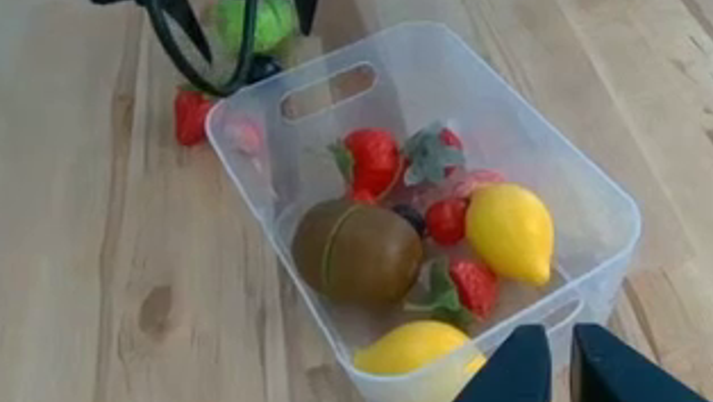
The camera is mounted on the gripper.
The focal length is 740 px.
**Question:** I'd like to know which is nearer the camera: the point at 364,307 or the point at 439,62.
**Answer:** the point at 364,307

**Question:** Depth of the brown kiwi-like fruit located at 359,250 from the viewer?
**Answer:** 35.9 cm

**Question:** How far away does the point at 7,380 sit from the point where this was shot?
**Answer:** 40.7 cm

